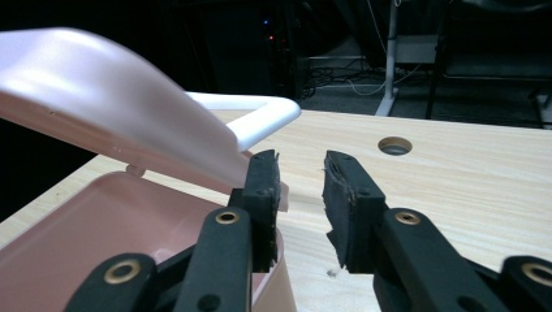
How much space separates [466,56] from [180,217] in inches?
47.16

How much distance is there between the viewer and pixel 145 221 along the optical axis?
0.31 meters

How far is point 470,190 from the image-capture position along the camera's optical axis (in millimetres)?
347

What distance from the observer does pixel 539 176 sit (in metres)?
0.35

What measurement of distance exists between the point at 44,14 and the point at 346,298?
1.21 metres

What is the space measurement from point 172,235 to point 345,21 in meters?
1.90

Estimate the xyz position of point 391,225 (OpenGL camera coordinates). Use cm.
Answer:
(2.7, -1.7, -6.7)

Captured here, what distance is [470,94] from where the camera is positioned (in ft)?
5.29

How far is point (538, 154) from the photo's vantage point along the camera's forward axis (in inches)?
14.74

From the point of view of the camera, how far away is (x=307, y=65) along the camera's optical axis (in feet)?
6.90

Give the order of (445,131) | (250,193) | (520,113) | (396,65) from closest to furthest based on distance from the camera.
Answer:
(250,193), (445,131), (520,113), (396,65)

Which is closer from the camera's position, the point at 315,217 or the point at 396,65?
the point at 315,217

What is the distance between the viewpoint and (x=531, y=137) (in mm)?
401

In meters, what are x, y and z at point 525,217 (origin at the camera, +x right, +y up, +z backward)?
(0.272, -0.068, -0.306)

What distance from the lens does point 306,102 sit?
1.87m

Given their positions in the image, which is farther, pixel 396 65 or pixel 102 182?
pixel 396 65

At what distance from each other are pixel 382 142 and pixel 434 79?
0.84 m
